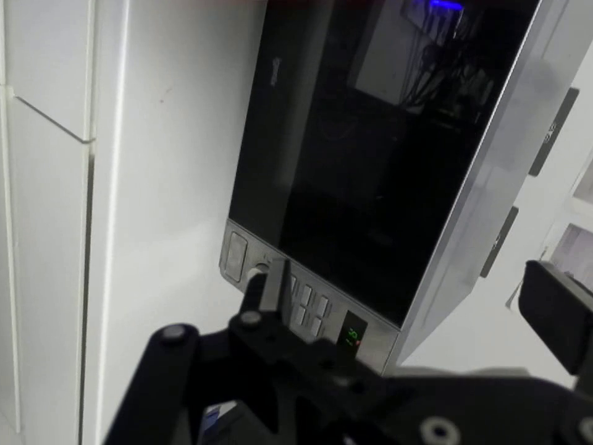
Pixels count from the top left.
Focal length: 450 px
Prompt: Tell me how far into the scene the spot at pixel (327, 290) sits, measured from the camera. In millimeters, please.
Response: 427

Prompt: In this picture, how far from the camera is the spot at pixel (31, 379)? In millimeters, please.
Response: 618

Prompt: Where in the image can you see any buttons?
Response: (323, 306)

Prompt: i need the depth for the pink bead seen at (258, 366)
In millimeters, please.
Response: No pink bead visible.

